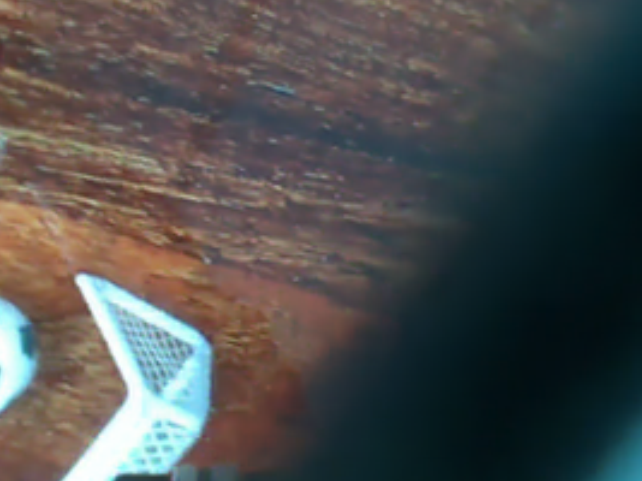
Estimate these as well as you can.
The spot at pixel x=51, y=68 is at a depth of 30 cm.
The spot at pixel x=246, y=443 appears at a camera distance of 41 cm.
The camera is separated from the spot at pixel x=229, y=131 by 34 cm.
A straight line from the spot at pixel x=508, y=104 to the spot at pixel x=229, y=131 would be 11 cm long.
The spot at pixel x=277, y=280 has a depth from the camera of 38 cm.
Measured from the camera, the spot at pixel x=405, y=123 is 37 cm away.
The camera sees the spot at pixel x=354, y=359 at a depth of 41 cm.
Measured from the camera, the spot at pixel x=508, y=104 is 38 cm away.
